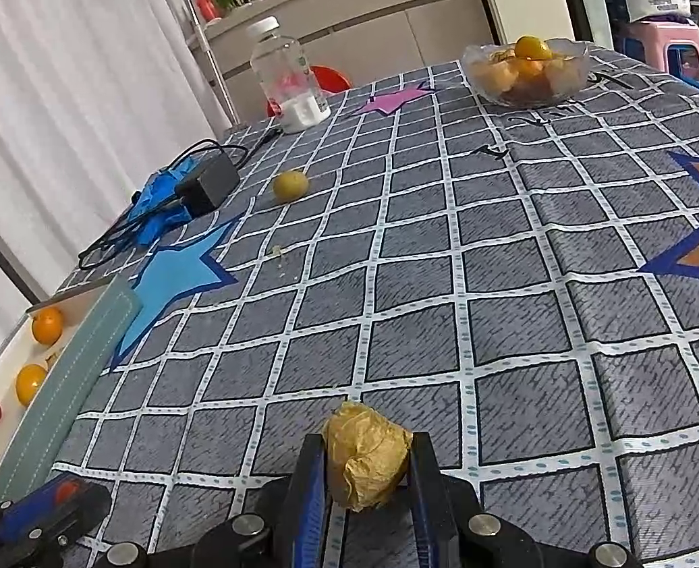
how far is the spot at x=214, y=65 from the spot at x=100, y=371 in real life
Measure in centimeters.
Close to 149.7 cm.
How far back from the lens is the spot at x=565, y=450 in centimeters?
10.3 cm, roughly.
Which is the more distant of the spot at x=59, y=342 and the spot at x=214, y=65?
Probably the spot at x=214, y=65.
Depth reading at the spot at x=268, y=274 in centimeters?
That's 24.9 cm.
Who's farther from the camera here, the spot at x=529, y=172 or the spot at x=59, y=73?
The spot at x=59, y=73 sits farther back.
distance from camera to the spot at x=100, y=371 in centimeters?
Its depth is about 24.8 cm.
